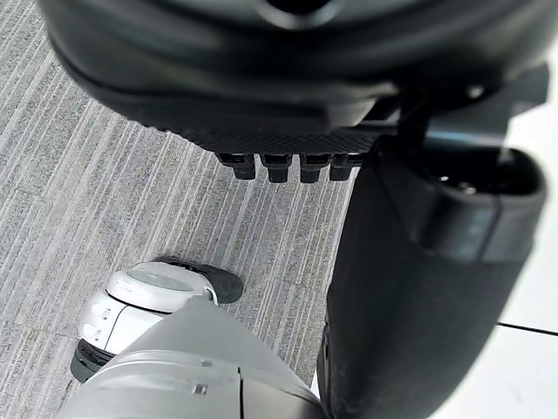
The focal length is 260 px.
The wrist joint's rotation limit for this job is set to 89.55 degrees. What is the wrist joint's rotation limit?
89.55 degrees
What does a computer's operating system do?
It manages the hardware and lets other programs run.
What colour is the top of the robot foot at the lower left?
It is white.
Compute the depth of the surface at (50, 202) in camera coordinates. Tell me briefly.
Maybe 49.9cm.
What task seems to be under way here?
No clear task can be made out, as the view only shows robot parts above a floor and nothing being handled.
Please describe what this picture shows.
A black robotic hand-like part and a dark arm-like part are seen close up, with a white robot leg and foot below on a streaked carpet-like surface.
